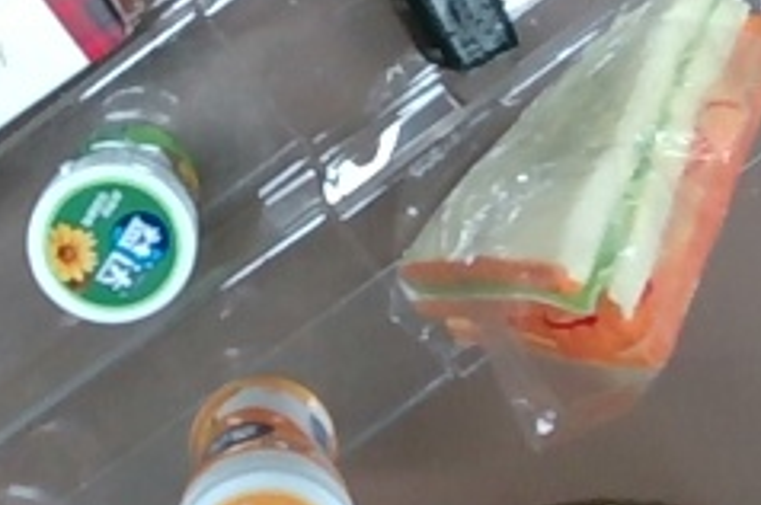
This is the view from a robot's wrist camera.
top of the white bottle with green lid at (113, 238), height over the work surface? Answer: 17.3 cm.
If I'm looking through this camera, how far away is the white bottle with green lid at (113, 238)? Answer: 39.9 cm.
